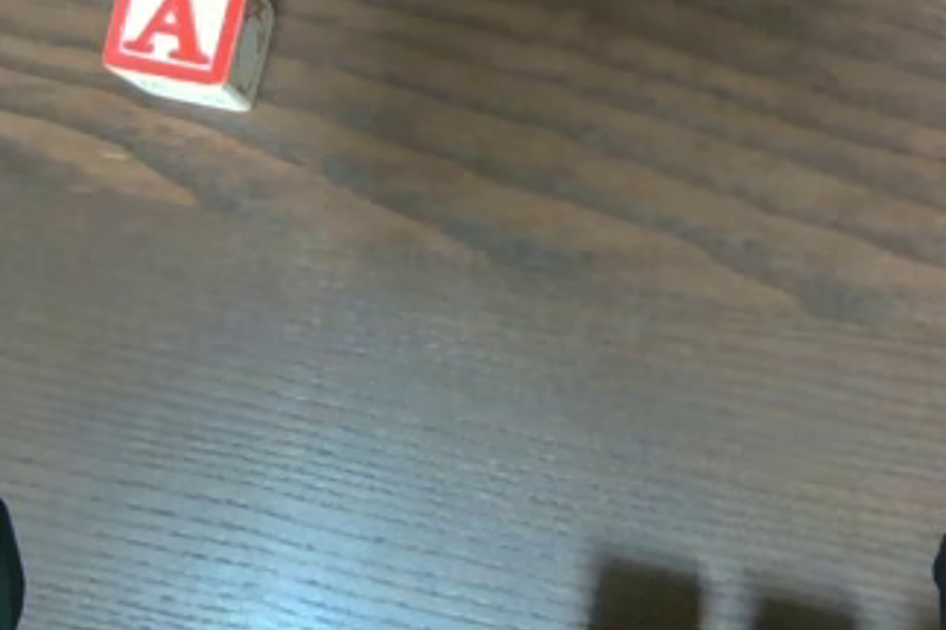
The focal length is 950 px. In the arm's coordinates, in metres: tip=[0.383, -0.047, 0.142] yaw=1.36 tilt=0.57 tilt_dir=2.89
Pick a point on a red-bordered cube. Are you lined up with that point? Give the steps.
Red-bordered cube: pixel (194, 16)
Where the gripper would land: (452, 411)
Gap right in the picture ≈ -0.061 m
Gap up in the picture ≈ 0.094 m
Picture right, in the arm's axes = (cos(yaw), sin(yaw)) = (cos(1.36), sin(1.36)) = (0.209, 0.978)
Picture up, in the arm's axes = (-sin(yaw), cos(yaw)) = (-0.978, 0.209)
Move = gap right · picture right + gap up · picture up = -0.061 · (0.209, 0.978) + 0.094 · (-0.978, 0.209) = (-0.105, -0.040) m
Goal = tip + move = (0.383, -0.047) + (-0.105, -0.040) = (0.278, -0.087) m
Distance to move = √((-0.105)² + (-0.040)²) = 0.112 m
Lined up (within 0.02 m)? 0.112 ≥ 0.02, so no
